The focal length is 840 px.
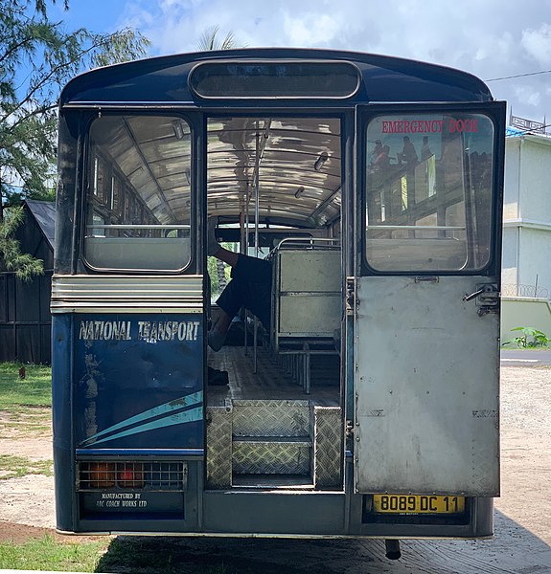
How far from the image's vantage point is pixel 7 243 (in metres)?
19.9

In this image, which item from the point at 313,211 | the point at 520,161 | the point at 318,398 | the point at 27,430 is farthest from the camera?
the point at 520,161

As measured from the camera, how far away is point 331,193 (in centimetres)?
854

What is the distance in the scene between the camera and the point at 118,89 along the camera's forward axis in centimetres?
487

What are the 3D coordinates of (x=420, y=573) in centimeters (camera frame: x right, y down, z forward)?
(101, 201, 587)

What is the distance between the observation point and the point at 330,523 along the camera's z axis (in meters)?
4.82

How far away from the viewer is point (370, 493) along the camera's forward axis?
15.5 feet

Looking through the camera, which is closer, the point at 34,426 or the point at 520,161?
the point at 34,426

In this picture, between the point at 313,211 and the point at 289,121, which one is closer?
the point at 289,121

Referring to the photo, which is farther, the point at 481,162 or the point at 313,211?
the point at 313,211

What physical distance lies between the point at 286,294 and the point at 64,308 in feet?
5.58

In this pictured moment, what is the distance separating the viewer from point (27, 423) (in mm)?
12766

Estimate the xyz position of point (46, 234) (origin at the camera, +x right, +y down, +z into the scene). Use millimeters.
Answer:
(-6032, -1376, 22078)

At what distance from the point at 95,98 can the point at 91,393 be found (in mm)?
1713

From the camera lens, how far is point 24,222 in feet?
73.7

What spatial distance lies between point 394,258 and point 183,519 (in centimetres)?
194

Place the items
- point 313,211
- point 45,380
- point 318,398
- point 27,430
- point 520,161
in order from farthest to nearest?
point 520,161, point 45,380, point 27,430, point 313,211, point 318,398

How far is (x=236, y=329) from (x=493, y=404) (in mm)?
6365

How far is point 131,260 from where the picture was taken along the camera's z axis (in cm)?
490

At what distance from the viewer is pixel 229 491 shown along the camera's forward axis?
4879 mm

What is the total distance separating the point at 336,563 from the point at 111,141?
132 inches

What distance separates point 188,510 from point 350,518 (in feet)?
3.06

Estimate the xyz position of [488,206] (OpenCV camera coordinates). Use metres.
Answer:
(1.24, -0.47, 4.90)
